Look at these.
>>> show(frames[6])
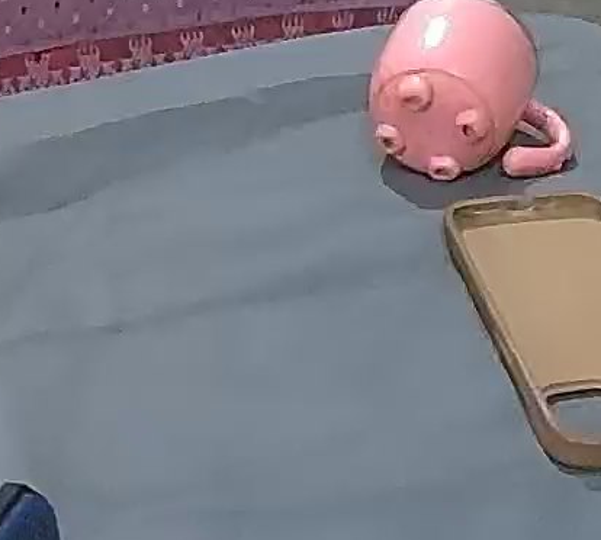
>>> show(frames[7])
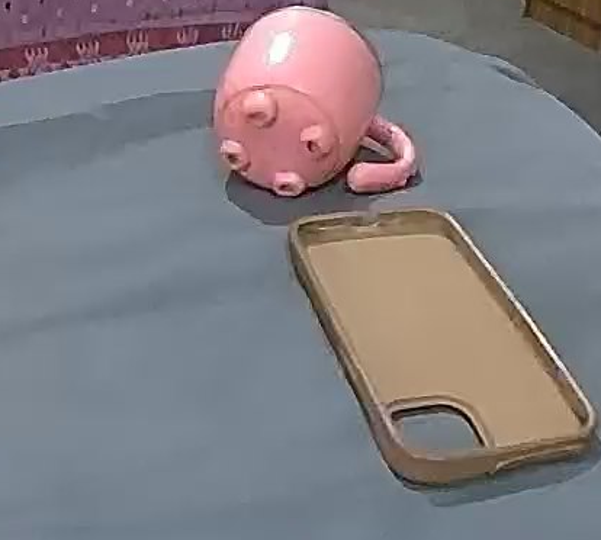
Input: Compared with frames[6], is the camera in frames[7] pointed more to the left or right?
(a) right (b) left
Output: a
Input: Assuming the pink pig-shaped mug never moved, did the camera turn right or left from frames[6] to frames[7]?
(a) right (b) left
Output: a
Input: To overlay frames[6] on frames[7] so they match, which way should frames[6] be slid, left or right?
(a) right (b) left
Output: b
